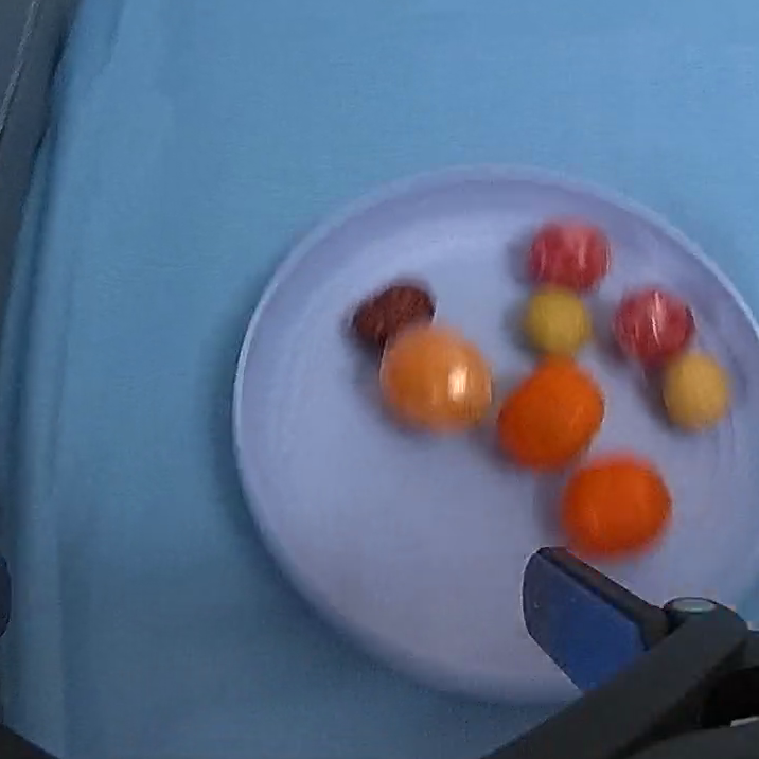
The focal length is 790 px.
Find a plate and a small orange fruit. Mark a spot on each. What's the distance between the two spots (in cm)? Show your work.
Plate: at (409, 536), depth ≈ 25.6 cm
Small orange fruit: at (550, 417), depth ≈ 24.6 cm
Difference in the image plane ≈ 6.0 cm
Depth difference = 25.6 - 24.6 = 1.0 cm
Total distance = √(difference in the image plane² + depth difference²) = √(6.0² + 1.0²) = 6.1 cm
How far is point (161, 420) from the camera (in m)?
0.288
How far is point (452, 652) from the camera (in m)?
0.228
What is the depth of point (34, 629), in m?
0.244
